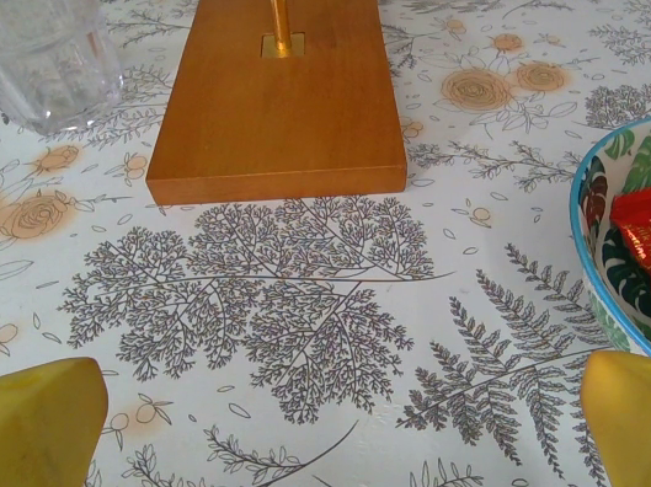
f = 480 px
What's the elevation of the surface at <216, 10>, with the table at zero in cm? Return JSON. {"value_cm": 1.8}
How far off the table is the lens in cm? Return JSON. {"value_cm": 17.6}
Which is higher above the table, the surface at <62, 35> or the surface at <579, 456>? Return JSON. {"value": "surface at <62, 35>"}
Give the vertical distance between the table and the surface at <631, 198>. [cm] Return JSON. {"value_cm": 3.3}
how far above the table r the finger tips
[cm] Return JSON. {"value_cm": 8.2}
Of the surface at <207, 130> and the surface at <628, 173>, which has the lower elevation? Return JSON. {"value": "surface at <207, 130>"}
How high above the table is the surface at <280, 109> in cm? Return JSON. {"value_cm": 1.7}
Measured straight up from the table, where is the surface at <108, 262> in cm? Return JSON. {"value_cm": 0.0}
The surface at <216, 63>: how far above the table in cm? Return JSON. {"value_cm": 1.6}
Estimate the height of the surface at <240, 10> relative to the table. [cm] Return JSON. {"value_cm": 1.7}
